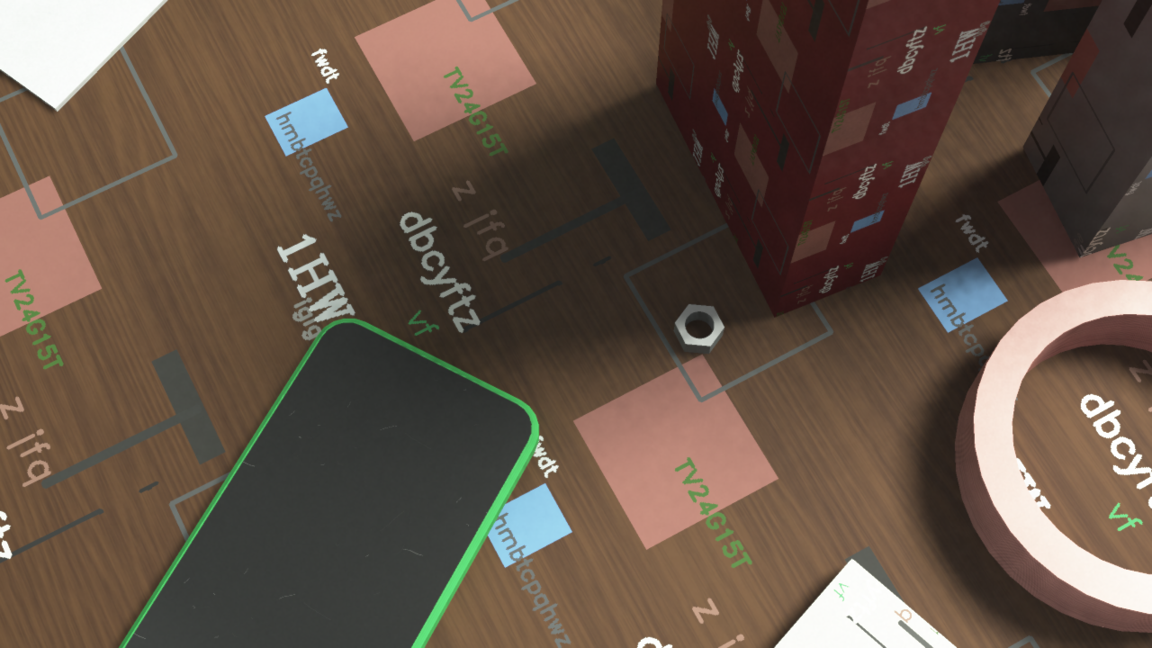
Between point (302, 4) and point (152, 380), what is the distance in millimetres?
137

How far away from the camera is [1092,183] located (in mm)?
453

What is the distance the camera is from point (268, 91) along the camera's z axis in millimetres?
501

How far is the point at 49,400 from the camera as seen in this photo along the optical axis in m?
0.46

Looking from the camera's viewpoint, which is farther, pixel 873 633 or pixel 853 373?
pixel 853 373

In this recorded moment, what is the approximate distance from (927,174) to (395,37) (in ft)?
0.58

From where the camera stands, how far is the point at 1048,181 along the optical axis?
0.48 m

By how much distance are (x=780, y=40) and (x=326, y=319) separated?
0.567ft

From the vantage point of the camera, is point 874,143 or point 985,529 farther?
point 985,529

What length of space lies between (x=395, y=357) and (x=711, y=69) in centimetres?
12.4

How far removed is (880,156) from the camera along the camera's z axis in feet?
1.28

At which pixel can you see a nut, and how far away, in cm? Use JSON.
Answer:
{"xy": [698, 315], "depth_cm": 46.7}

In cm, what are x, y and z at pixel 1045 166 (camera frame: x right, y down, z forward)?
(14.5, -4.9, 48.0)

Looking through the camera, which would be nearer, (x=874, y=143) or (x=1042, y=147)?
(x=874, y=143)

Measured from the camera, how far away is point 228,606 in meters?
0.43

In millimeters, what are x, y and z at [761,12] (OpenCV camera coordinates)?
(45, -76, 377)

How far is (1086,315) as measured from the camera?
0.44 metres

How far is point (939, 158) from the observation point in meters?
0.49
